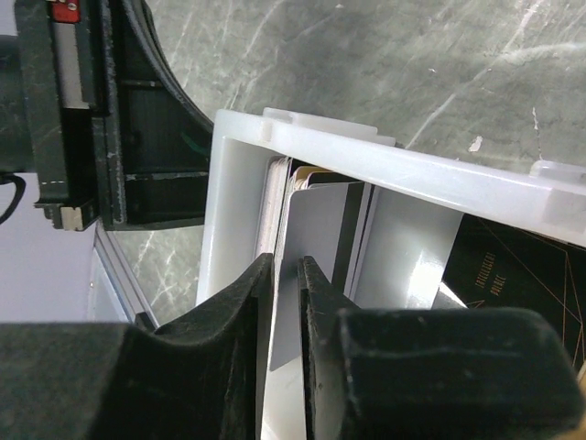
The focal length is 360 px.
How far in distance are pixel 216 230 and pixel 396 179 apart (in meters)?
0.090

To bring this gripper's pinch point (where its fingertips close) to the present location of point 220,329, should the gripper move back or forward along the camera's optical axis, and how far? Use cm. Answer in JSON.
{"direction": "back", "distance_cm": 7.8}

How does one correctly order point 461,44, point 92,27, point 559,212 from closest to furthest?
point 559,212
point 92,27
point 461,44

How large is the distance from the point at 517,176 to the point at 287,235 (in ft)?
0.276

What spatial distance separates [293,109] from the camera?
22.7 centimetres

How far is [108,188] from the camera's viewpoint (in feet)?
0.484

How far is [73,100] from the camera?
129 millimetres

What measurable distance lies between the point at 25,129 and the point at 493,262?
18.9cm

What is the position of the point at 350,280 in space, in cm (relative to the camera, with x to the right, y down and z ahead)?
(2.6, 3.3, 18.9)

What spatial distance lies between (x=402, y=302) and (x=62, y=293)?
0.604 m

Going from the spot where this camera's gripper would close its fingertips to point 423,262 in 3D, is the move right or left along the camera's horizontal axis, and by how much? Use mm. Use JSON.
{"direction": "right", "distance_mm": 62}

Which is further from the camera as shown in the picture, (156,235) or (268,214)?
(156,235)

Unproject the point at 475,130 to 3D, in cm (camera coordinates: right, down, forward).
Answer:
(7.3, -3.6, 14.9)

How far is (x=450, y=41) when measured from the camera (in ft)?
0.504

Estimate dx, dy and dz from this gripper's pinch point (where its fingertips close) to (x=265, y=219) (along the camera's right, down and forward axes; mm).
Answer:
(-13, -16, 12)

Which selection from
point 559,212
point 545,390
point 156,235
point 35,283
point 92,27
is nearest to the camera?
point 545,390

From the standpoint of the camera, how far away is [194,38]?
306 millimetres

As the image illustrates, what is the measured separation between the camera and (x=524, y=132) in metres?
0.136

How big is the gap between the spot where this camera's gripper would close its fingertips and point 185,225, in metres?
0.058

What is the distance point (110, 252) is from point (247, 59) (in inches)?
15.37

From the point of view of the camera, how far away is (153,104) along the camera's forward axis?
0.151 meters

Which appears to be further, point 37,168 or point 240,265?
point 240,265

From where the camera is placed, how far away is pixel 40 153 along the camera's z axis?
12.9 cm

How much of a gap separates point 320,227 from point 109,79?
100 mm

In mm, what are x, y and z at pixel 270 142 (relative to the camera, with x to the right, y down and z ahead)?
(-10, -26, 125)

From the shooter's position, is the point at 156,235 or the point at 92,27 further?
the point at 156,235

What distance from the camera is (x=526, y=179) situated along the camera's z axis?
0.069 m
